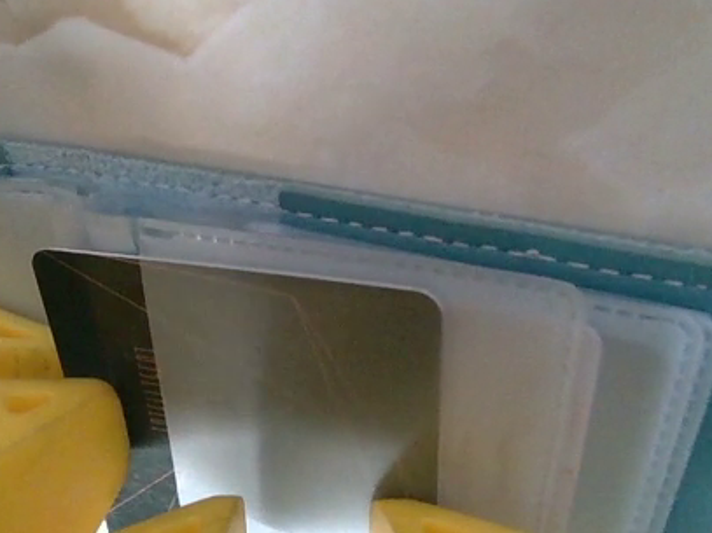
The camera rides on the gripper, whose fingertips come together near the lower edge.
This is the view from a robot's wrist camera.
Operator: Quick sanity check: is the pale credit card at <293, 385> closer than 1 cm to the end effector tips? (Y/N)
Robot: N
